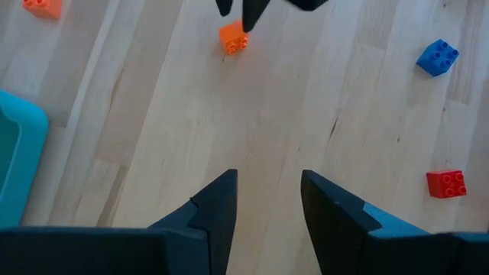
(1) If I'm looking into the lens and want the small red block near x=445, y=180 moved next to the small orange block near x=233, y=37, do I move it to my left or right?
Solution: right
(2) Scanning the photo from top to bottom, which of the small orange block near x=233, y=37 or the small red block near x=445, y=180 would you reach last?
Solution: the small red block
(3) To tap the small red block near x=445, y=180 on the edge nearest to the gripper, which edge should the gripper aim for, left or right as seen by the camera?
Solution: left
